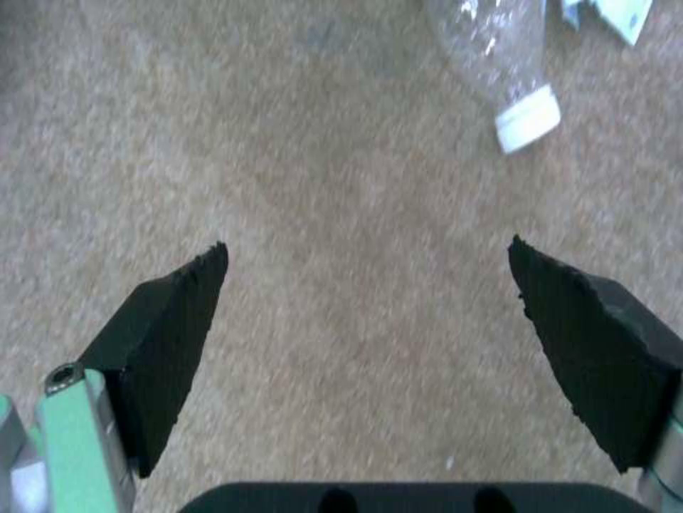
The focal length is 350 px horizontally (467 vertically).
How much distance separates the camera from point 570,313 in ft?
0.311

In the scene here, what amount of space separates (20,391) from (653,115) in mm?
438

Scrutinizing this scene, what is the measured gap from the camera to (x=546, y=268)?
0.106 meters

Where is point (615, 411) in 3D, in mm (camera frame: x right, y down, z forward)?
(64, 27, 80)

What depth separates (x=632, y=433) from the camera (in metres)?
0.075

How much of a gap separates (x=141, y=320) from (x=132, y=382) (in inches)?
0.56

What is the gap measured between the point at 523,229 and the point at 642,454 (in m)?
0.166

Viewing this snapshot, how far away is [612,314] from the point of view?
3.20 inches

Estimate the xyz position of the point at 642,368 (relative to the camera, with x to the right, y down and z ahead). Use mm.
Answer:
(64, 18, 73)

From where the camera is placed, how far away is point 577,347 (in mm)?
92

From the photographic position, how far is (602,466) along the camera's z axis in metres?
0.217

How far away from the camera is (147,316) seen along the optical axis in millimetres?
85

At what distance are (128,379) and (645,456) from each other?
111 mm

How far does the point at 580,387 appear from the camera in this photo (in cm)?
9.1

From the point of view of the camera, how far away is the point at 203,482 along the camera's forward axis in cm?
22.7

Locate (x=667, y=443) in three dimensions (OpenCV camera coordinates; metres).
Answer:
(0.066, 0.029, 0.069)
